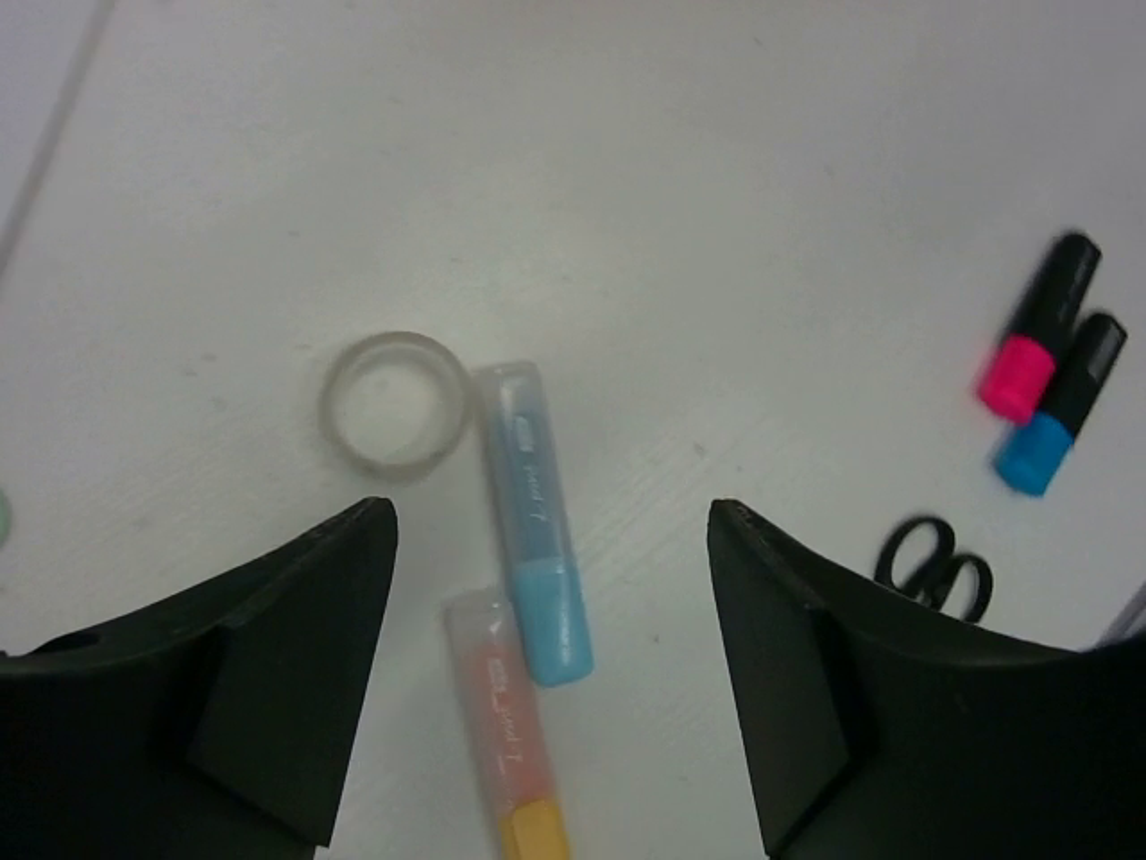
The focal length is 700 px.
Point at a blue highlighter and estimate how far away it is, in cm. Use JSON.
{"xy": [1035, 448], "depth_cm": 32.3}
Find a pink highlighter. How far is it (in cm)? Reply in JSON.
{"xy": [1032, 348], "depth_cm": 32.5}
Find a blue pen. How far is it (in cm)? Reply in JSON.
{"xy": [520, 438], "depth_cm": 25.2}
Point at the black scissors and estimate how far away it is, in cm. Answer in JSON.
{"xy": [928, 583], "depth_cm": 31.3}
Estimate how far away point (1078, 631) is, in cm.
34.4
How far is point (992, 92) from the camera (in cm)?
34.8
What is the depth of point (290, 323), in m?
0.245
